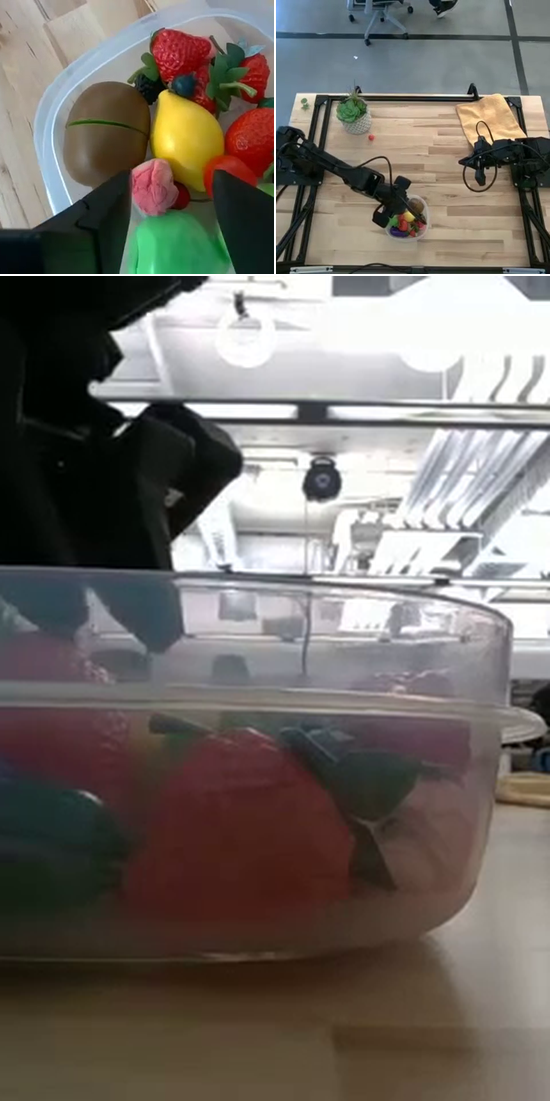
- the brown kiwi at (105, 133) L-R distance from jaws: 4 cm to the left
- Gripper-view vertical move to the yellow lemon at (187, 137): up
